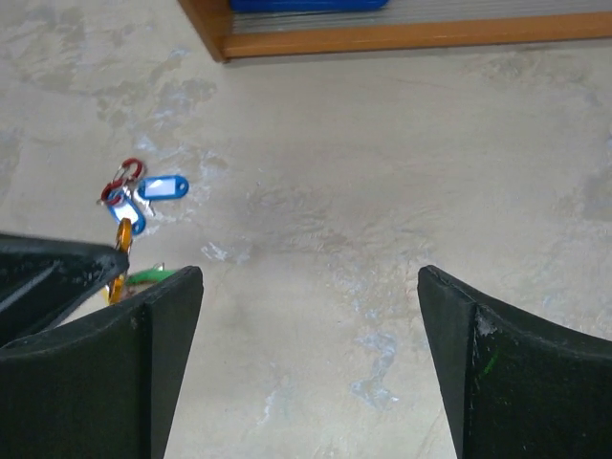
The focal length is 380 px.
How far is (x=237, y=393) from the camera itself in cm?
30.6

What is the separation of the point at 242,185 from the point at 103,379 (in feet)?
0.894

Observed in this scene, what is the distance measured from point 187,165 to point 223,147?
3.8 cm

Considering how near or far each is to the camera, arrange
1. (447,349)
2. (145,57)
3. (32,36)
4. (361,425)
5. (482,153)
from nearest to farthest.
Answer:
(447,349)
(361,425)
(482,153)
(145,57)
(32,36)

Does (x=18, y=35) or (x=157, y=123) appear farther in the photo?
(x=18, y=35)

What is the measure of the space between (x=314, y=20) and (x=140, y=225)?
25.4cm

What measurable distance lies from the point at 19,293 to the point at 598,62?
444mm

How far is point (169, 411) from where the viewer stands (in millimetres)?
116

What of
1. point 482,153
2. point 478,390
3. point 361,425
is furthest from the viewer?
point 482,153

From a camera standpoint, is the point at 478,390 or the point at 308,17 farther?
the point at 308,17

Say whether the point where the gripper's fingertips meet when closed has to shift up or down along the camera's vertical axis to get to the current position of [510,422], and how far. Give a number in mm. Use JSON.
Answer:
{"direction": "down", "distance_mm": 25}

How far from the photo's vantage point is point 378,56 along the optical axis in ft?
1.144

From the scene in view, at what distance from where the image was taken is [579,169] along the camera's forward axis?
305 millimetres

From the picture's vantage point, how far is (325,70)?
0.353m

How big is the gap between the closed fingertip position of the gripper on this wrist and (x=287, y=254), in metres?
0.175

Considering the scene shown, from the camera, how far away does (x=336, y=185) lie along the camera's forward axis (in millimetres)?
330

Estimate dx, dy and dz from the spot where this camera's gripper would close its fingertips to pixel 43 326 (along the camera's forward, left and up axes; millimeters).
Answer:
(27, 127, -28)

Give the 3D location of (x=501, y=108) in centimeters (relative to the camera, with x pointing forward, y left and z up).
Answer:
(32.3, -16.4, 10.9)

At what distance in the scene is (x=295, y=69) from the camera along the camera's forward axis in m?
0.357

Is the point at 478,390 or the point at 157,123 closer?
the point at 478,390

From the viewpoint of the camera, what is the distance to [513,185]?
1.016 feet

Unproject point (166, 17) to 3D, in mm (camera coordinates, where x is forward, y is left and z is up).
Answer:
(390, 153, 228)

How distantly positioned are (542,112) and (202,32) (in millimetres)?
298

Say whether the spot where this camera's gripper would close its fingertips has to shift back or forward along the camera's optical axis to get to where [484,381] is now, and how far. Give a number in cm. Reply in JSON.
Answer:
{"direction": "back", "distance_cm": 5.6}

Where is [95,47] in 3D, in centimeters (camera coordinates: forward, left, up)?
(39.4, 23.1, 19.9)

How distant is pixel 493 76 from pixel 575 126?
3.13 inches

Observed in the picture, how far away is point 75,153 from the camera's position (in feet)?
1.219
